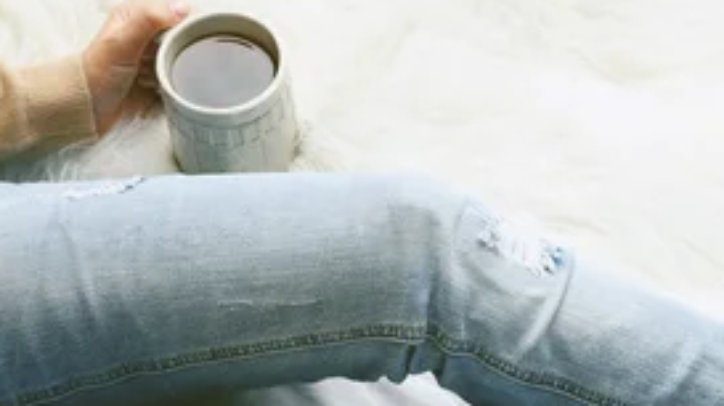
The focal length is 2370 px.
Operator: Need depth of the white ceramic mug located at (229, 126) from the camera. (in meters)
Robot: Roughly 1.516 meters from the viewpoint.
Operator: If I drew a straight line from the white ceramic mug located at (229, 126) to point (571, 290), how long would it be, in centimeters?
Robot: Best guess: 26.7 centimeters.
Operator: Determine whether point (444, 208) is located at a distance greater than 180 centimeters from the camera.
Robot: no
